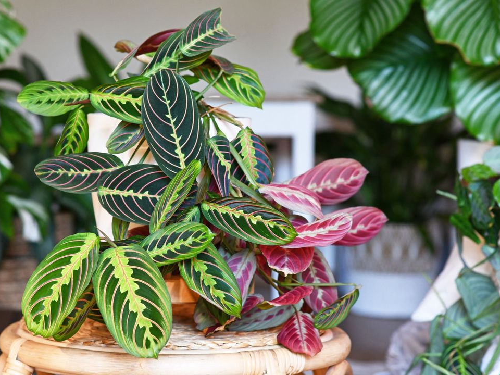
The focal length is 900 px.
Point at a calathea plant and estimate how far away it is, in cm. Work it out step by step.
Position in the image: (189, 209)
Opposite edges: (29, 86), (335, 323)
Size in pixels = √((335 - 29)² + (323 - 86)²) = 387 px
Physical size ≈ 42.3 cm
Depth = focal length · physical size / size in pixels = 900 · 42.3 / 387 = 98.4 cm
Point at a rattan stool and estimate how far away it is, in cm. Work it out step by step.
Position in the image: (172, 357)
Opposite edges: (3, 351), (345, 354)
Size in pixels = √((345 - 3)² + (354 - 351)²) = 342 px
Physical size ≈ 37.6 cm
Depth = focal length · physical size / size in pixels = 900 · 37.6 / 342 = 98.9 cm
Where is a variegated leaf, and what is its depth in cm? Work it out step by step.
Position in the image: (134, 299)
Opposite edges: (116, 247), (152, 357)
Size in pixels = √((152 - 116)² + (357 - 247)²) = 116 px
Physical size ≈ 11.4 cm
Depth = focal length · physical size / size in pixels = 900 · 11.4 / 116 = 88.4 cm
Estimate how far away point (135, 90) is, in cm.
99.8
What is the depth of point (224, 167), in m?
1.01
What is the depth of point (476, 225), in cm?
137.4
